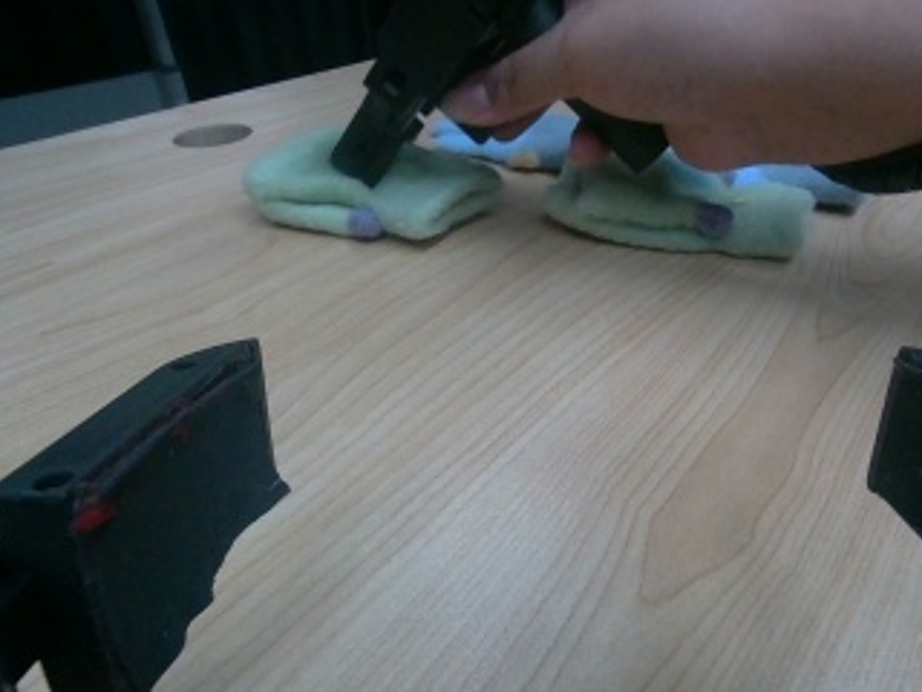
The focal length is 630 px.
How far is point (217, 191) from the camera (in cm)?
33.5
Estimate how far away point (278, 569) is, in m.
0.148
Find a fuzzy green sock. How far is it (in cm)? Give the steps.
Location: (439, 188)
Edges: (252, 164), (481, 210)
Apparent size = sqrt((481 - 252)^2 + (210 - 164)^2) = 234 px
Actual size: about 11.2 cm
Depth = focal length * actual size / apparent size = 630 * 11.2 / 234 = 30.2 cm
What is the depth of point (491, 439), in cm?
18.3
